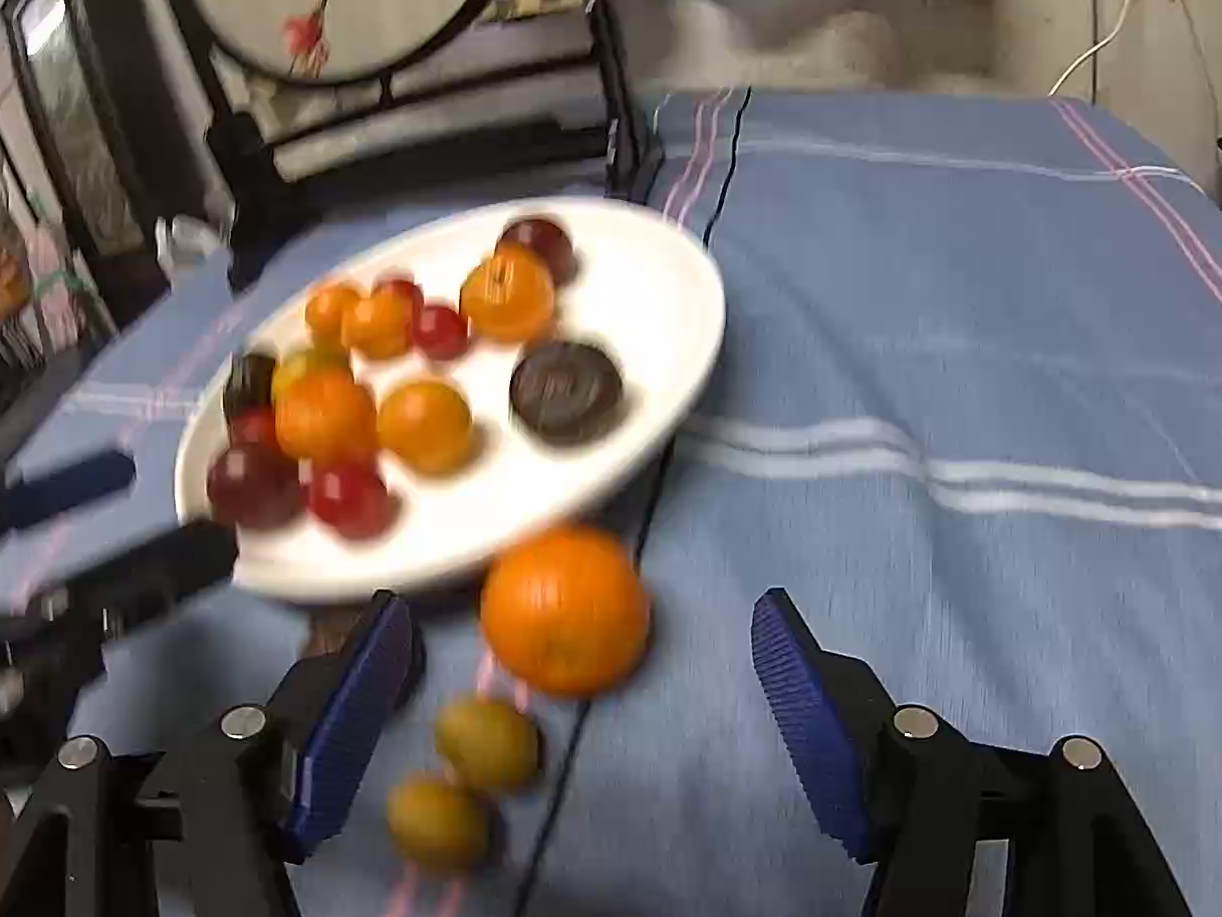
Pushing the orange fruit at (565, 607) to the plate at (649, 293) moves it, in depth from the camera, farther
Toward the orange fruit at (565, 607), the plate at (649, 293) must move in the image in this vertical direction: down.
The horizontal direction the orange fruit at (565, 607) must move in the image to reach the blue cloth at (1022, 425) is right.
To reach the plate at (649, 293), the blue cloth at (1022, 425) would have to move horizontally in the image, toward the left.
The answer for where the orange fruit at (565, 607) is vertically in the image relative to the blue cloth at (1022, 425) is down.
